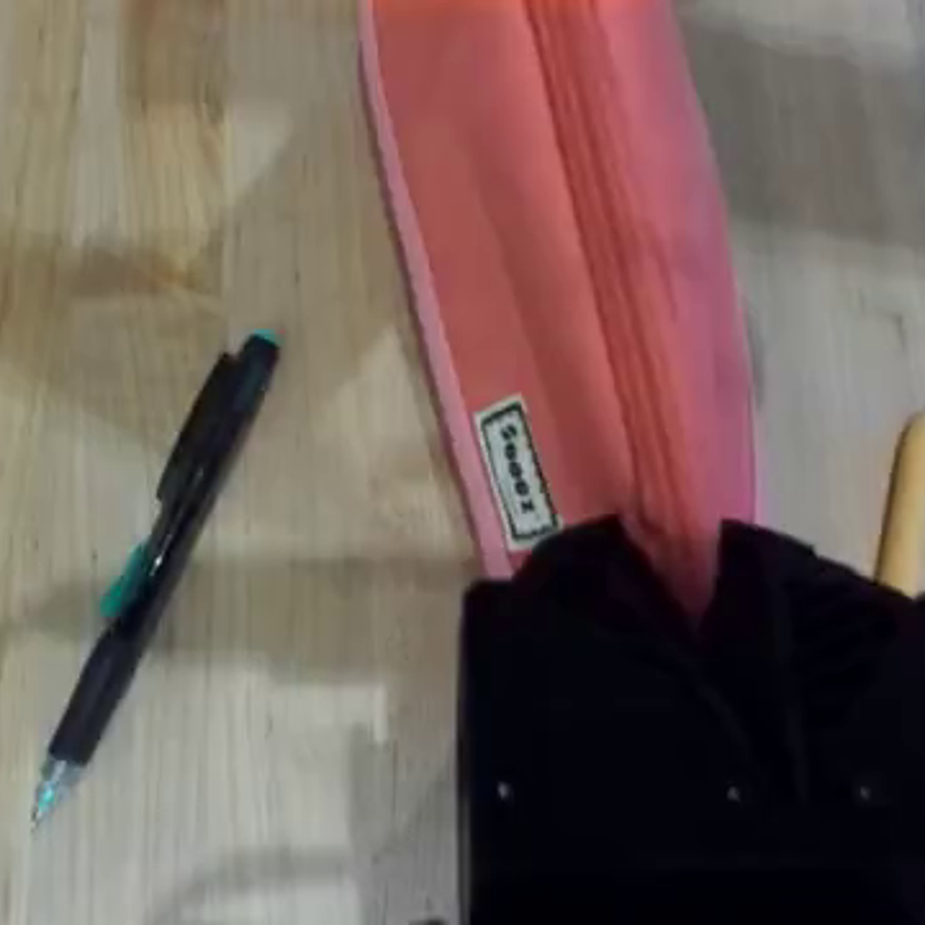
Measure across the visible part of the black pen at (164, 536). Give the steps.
Actual size ≈ 14.6 cm
Opposite edges: (34, 817), (260, 333)
Size in the image = √((260 - 34)² + (817 - 333)²) = 534 px
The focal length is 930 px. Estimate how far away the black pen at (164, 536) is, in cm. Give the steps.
Depth = focal length · actual size / size in the image = 930 · 14.6 / 534 = 25.4 cm
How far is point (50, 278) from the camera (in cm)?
28.3
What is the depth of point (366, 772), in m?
0.257
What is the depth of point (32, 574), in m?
0.264
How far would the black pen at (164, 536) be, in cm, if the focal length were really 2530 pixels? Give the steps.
Depth = focal length · actual size / size in the image = 2530 · 14.6 / 534 = 69.2 cm
